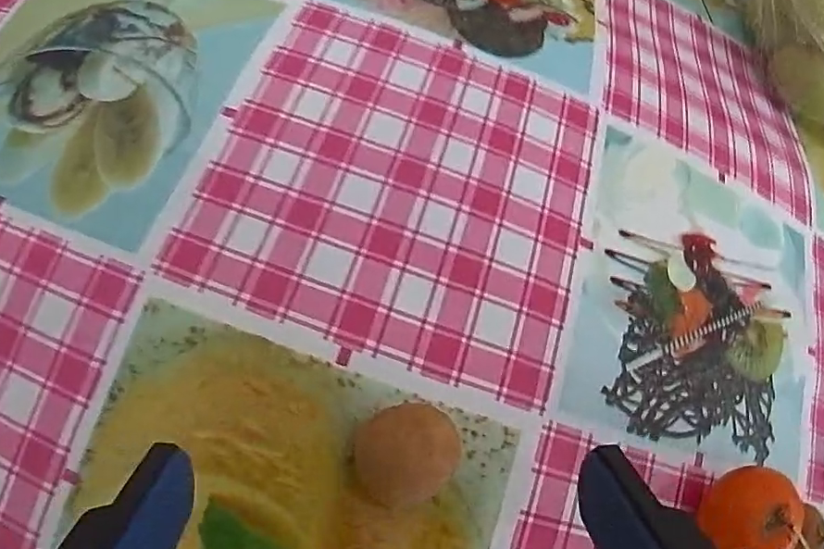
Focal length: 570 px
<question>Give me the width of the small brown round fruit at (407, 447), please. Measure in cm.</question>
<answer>approximately 2.7 centimeters</answer>
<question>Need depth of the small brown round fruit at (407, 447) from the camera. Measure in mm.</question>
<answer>approximately 132 millimeters</answer>
